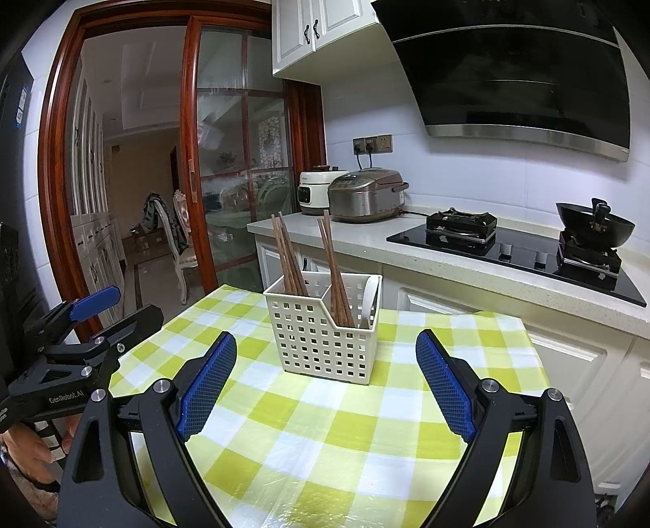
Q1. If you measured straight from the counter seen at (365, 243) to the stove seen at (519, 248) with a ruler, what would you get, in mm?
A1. 472 mm

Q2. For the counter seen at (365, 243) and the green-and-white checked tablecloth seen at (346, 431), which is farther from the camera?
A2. The counter

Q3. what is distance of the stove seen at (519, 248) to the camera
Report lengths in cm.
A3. 56.9 cm

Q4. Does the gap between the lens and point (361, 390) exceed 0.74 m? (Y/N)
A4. N

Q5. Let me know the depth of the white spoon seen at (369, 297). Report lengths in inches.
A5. 13.9 in

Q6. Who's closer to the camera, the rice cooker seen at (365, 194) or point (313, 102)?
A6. The rice cooker seen at (365, 194)

